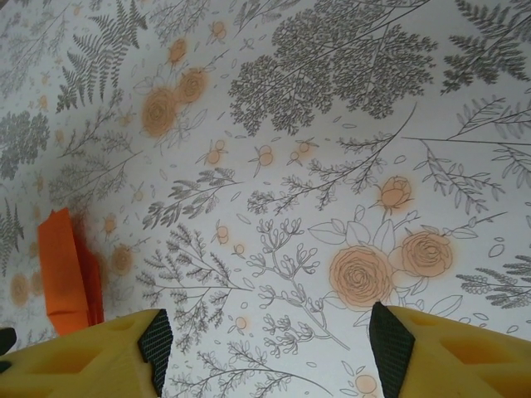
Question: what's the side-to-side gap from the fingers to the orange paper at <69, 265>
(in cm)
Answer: Maybe 19.7 cm left.

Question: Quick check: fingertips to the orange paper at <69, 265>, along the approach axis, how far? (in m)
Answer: 0.193 m forward.

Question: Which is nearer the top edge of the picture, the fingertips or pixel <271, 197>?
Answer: Pixel <271, 197> is closer to the top edge than the fingertips.

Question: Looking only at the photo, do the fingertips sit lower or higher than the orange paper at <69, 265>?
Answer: The fingertips are lower in the photo.

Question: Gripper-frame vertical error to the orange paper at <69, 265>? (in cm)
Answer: Go 12.3 cm down.

